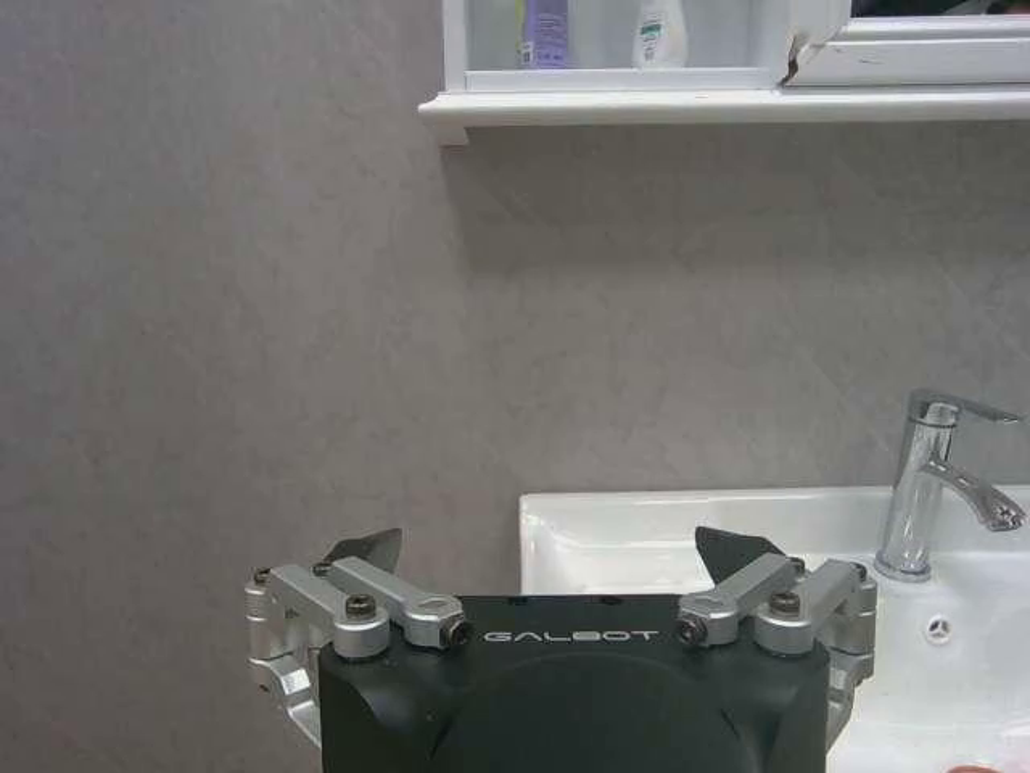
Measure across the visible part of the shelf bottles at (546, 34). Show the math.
Actual size ≈ 3.9 cm
Edges: (523, 34), (568, 34)
Size in the image = 568 - 523 = 45 px
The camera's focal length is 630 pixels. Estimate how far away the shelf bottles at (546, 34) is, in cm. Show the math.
Depth = focal length × actual size / size in the image = 630 × 3.9 / 45 = 54.6 cm
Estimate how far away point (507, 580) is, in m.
0.729
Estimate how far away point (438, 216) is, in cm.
64.1
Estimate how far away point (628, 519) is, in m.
0.678
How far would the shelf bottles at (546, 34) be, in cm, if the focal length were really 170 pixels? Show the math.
Depth = focal length × actual size / size in the image = 170 × 3.9 / 45 = 14.7 cm
